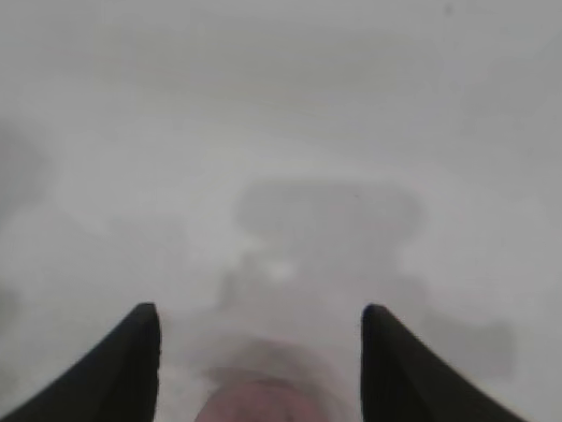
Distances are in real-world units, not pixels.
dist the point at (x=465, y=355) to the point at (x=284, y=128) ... 12.7 cm
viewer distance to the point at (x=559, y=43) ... 24.9 cm
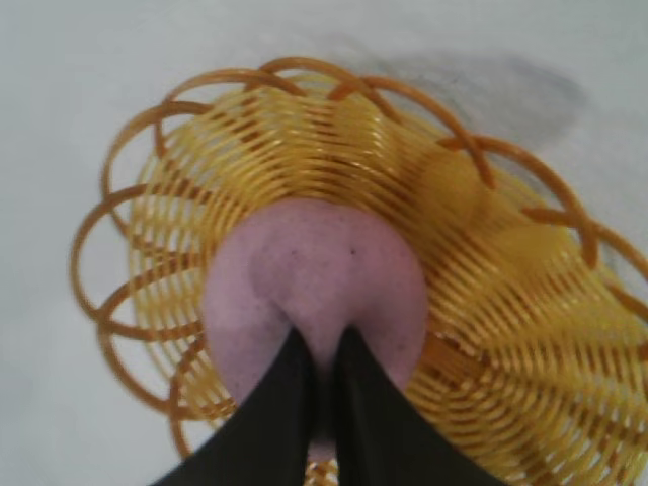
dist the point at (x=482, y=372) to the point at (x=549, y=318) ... 2.5 cm
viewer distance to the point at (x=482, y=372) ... 15.3 cm
